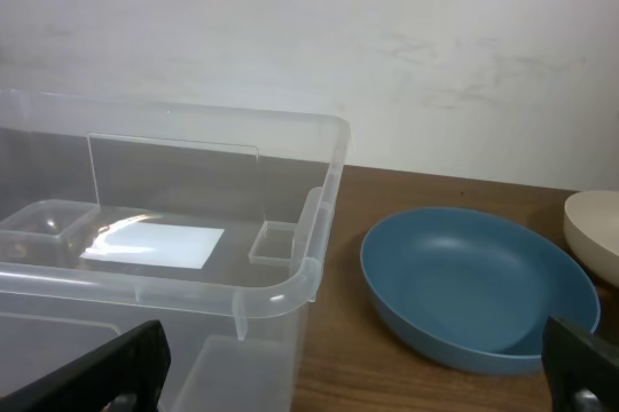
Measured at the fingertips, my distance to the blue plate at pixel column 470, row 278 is 0.313 meters.
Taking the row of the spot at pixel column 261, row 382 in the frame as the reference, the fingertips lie above it.
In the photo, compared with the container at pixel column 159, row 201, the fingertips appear lower.
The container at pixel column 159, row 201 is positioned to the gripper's left.
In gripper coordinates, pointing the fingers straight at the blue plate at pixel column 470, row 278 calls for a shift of 0.125 meters to the right and 0.154 meters down.
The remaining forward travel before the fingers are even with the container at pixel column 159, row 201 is 0.331 meters.
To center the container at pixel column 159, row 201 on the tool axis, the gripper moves 0.225 meters to the left and 0.110 meters down.
